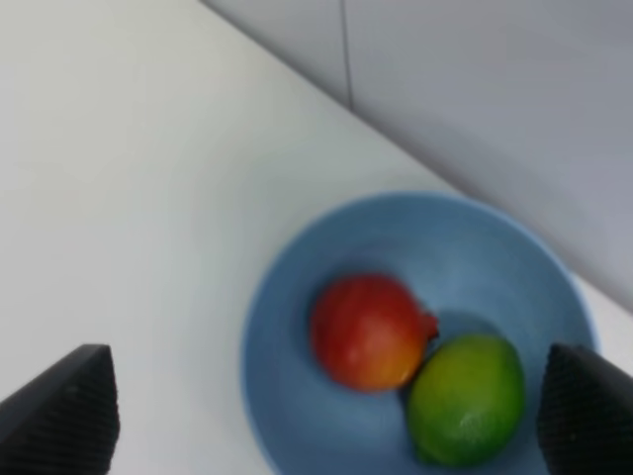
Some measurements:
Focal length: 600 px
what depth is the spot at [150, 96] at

From the lens, the spot at [150, 96] is about 55.5 cm away.

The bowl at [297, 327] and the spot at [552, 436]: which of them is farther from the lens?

Between the spot at [552, 436] and the bowl at [297, 327], the one that lies farther from the camera is the bowl at [297, 327].

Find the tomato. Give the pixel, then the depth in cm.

[368, 332], 37.4 cm

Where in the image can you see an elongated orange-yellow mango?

I can't tell, because I don't see any elongated orange-yellow mango.

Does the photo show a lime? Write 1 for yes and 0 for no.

1

